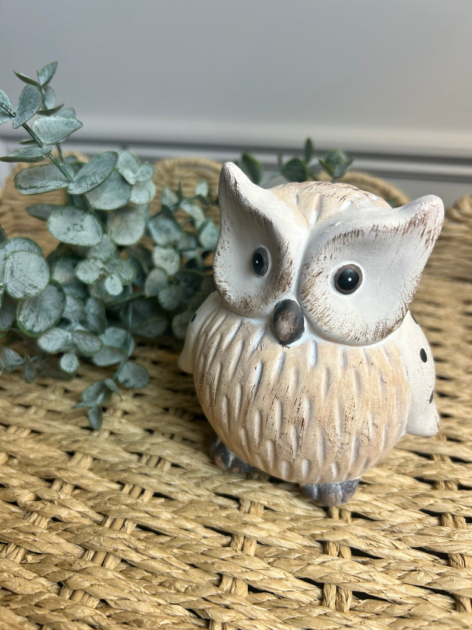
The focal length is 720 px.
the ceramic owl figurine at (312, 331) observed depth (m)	0.26
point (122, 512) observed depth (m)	0.29
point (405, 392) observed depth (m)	0.27
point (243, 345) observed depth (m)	0.27
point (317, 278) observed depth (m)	0.25
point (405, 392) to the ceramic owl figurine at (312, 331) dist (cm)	4
